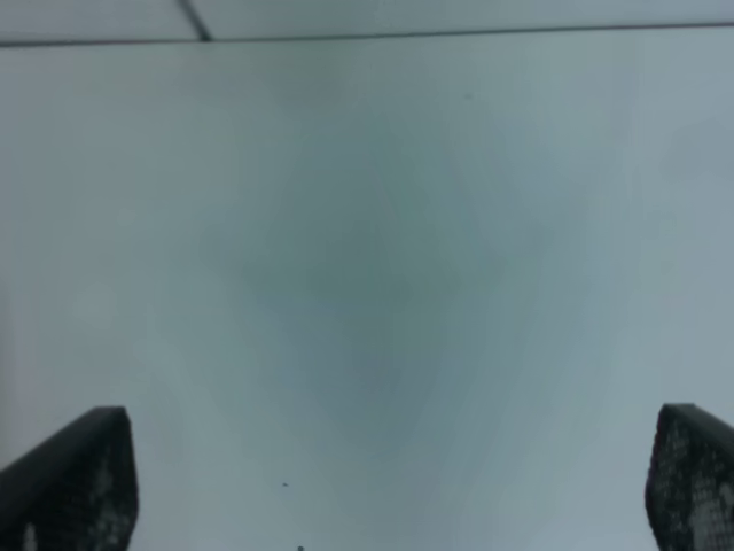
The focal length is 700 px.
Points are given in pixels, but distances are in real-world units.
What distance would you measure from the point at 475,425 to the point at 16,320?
22.2 cm

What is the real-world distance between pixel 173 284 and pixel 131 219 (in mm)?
37

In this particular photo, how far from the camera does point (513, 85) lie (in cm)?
33.7

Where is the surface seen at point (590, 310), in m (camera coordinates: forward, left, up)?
(0.329, -0.103, -0.016)

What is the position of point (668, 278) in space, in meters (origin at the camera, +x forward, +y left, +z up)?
(0.329, -0.139, -0.001)

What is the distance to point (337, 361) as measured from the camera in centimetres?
32.9

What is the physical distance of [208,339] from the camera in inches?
13.05

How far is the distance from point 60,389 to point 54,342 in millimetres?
22

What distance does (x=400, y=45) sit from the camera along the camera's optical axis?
0.34 metres

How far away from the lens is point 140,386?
0.33 meters

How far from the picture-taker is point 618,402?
326 millimetres

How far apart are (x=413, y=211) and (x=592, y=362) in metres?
0.11

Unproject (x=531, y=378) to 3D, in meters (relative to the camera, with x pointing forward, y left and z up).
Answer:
(0.327, -0.076, -0.048)

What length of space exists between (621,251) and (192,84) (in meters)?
0.22

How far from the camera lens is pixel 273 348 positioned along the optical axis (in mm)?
330

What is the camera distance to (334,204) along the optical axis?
335 millimetres

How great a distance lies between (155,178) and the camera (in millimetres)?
338

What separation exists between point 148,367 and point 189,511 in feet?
0.23
